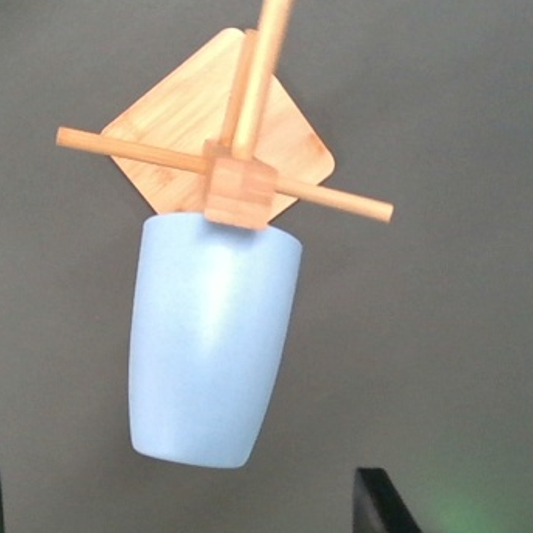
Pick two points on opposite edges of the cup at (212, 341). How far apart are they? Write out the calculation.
True span ≈ 6.9 cm
Endpoints: (131, 328), (281, 353)
Span in pixels = √((281 − 131)² + (353 − 328)²) = 152 px
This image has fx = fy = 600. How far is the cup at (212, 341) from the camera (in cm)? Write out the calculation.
Depth = focal length × true span ÷ span in pixels = 600 × 6.9 ÷ 152 = 27.2 cm
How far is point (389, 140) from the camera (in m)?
0.556
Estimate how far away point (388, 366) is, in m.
0.608
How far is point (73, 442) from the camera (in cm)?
62.3
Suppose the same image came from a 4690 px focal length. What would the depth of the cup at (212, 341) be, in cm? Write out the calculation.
Depth = focal length × true span ÷ span in pixels = 4690 × 6.9 ÷ 152 = 212.9 cm
